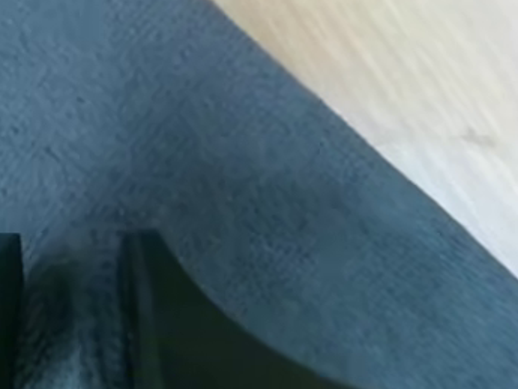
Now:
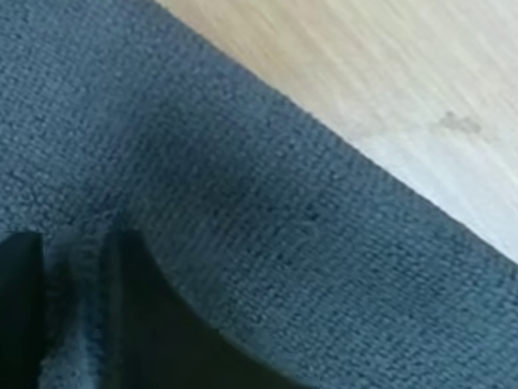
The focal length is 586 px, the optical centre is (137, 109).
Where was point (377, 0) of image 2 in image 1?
[419, 22]
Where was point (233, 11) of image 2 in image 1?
[290, 15]
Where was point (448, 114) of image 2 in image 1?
[468, 130]
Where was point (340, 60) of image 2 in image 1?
[379, 71]
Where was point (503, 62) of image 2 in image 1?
out of view
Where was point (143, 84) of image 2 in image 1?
[205, 70]
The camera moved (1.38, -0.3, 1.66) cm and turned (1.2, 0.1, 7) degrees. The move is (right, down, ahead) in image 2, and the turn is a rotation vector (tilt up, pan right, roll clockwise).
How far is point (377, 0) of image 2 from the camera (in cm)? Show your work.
In image 1: (419, 22)
Lens distortion: small
Without the rotation = (419, 22) rotated by (-1.2, -0.1, -7) degrees = (405, 1)
Disparity in x = 405 − 377 = 28 px
Pixels from centre = 405 − 137 = 268 px
Depth = (focal length × move right − pixels from centre × move ahead) / disparity = (586 × 1.38 − 268 × 1.66) / 28 = (808.68 − 444.88) / 28 = 363.8 / 28 = 13.0 cm
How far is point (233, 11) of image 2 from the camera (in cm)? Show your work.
In image 1: (290, 15)
Lens distortion: small
Without the rotation = (290, 15) rotated by (-1.2, -0.1, -7) degrees = (277, 10)
Disparity in x = 277 − 233 = 44 px
Pixels from centre = 277 − 137 = 140 px
Depth = (focal length × move right − pixels from centre × move ahead) / disparity = (586 × 1.38 − 140 × 1.66) / 44 = (808.68 − 232.4) / 44 = 576.28 / 44 = 13.1 cm
